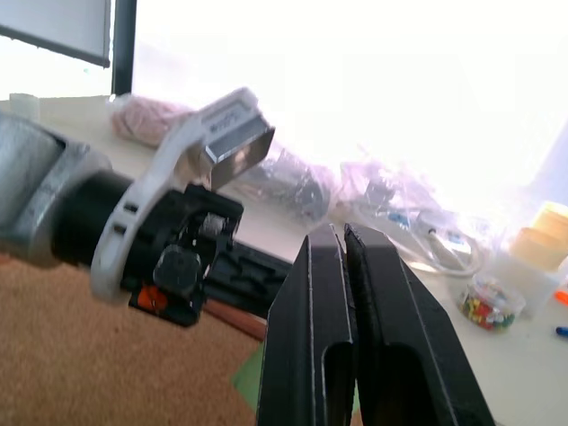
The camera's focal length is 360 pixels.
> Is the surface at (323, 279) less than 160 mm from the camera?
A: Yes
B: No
A: Yes
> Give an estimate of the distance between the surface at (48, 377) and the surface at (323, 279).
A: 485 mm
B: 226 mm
B: 226 mm
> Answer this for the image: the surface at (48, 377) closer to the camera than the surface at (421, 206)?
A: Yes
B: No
A: Yes
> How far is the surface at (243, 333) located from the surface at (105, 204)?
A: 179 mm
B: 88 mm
A: 179 mm
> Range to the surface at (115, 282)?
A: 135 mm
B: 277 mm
A: 135 mm
